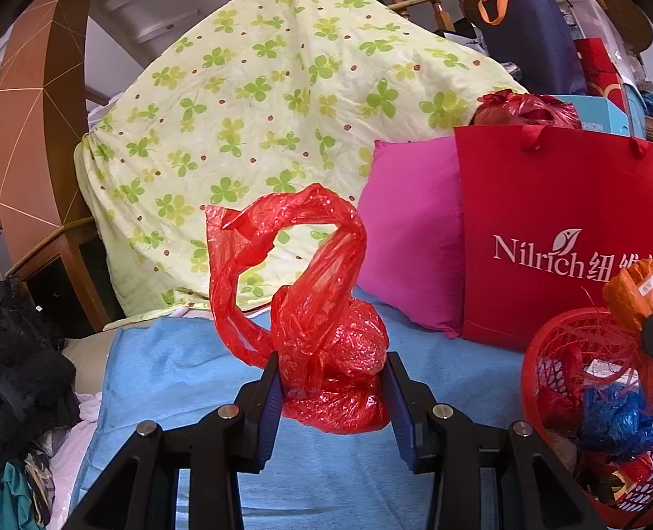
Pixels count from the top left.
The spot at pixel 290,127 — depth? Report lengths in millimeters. 900 mm
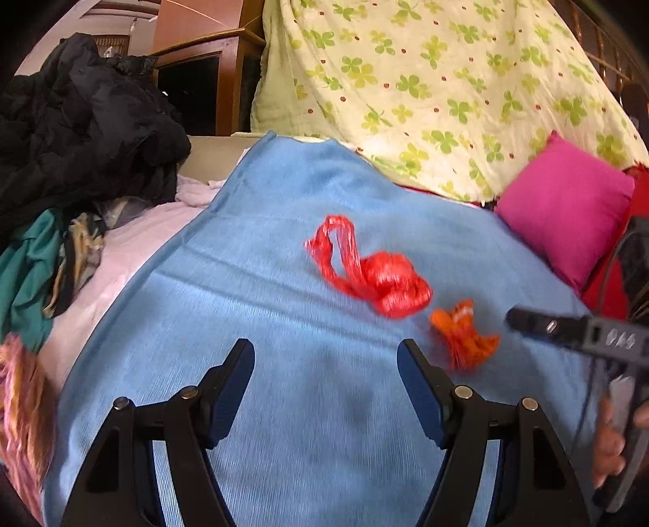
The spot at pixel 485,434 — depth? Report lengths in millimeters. 49 mm
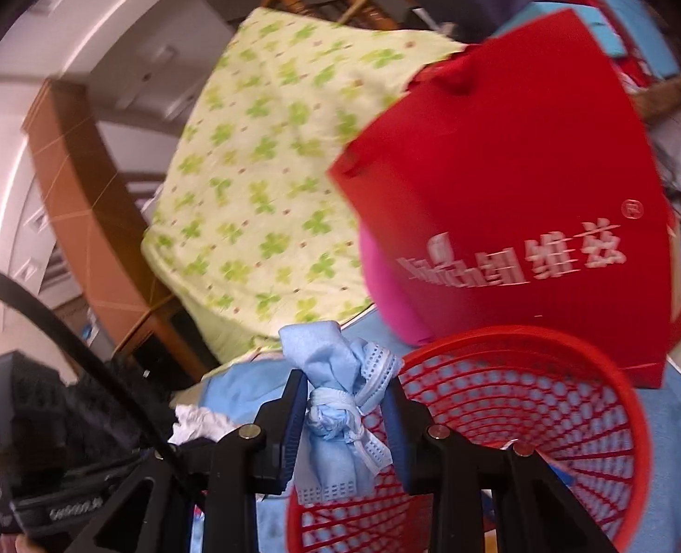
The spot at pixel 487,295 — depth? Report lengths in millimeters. 241 mm
